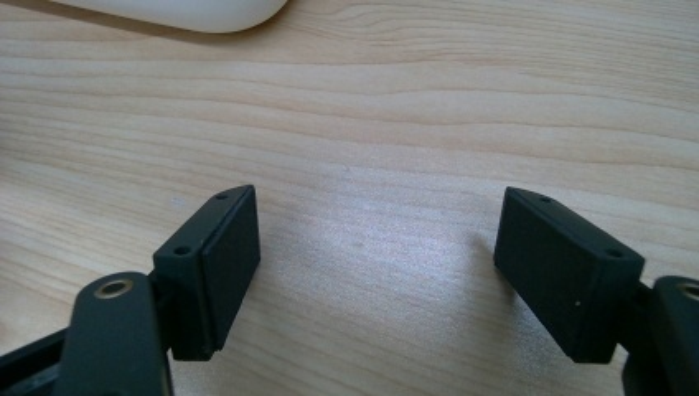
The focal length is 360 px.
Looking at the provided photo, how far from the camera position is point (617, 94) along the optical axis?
0.441 ft

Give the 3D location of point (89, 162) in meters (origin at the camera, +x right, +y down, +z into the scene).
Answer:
(-0.087, -0.012, 0.119)

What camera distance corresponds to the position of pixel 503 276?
0.100 metres

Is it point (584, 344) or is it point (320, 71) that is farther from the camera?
point (320, 71)

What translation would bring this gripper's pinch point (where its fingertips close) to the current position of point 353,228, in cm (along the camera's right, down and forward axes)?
(-0.7, 0.3, -0.5)

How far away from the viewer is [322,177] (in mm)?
116

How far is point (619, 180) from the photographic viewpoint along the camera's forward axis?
11.6 cm

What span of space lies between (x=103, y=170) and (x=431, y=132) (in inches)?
4.37

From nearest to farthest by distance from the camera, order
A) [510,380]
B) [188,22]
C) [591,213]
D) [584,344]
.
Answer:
[584,344], [510,380], [591,213], [188,22]

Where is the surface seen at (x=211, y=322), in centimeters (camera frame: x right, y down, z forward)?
(-2.5, 2.3, 6.5)

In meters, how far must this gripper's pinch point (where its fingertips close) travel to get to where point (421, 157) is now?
0.026

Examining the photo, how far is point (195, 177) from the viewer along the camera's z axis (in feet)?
0.382

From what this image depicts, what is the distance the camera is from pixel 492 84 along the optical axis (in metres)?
0.137

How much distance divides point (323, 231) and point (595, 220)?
0.271 ft

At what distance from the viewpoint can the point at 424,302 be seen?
9.7 centimetres

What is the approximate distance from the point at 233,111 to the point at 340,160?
45 mm

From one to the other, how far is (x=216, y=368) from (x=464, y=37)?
0.493 ft

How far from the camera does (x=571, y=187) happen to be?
0.115 m

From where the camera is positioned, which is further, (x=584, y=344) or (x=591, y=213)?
(x=591, y=213)

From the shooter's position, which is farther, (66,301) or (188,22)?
(188,22)

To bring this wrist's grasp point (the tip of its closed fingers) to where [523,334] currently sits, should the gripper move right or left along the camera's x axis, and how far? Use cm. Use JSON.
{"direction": "right", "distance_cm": 3.6}

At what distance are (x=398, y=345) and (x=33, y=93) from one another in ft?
0.518

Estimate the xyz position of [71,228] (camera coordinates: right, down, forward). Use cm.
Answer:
(-8.4, 0.9, 10.8)

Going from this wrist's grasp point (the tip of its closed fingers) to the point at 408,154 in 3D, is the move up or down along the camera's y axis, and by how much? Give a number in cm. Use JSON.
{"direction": "up", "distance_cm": 2.1}

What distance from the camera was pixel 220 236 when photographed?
68 mm

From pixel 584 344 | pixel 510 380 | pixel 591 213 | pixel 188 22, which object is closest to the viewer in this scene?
pixel 584 344

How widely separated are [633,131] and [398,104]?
84 millimetres
